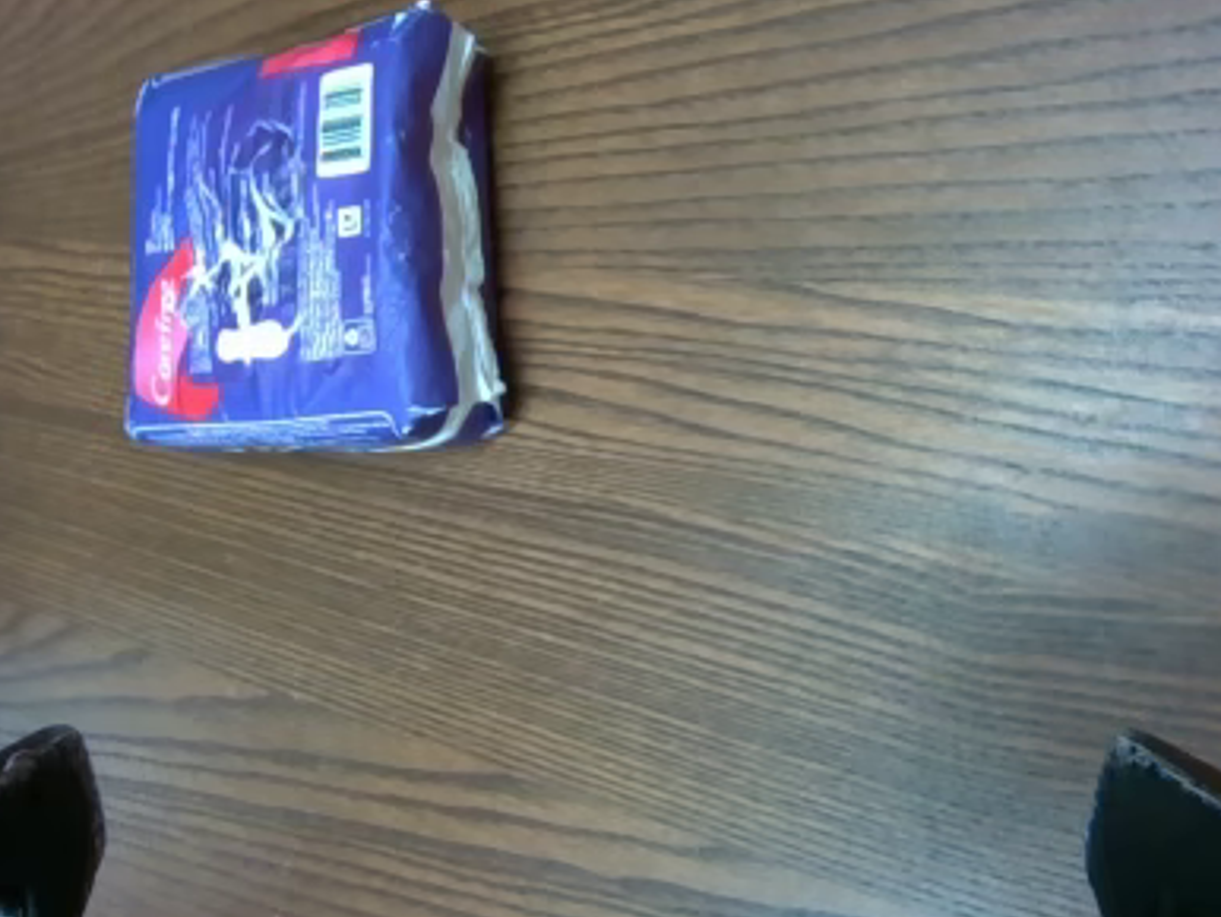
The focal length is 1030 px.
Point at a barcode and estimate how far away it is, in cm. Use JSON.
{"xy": [349, 83], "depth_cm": 30.3}
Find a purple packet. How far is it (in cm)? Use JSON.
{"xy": [314, 175], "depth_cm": 30.5}
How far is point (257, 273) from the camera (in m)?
0.32
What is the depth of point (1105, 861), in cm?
9.2
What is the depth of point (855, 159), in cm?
28.8
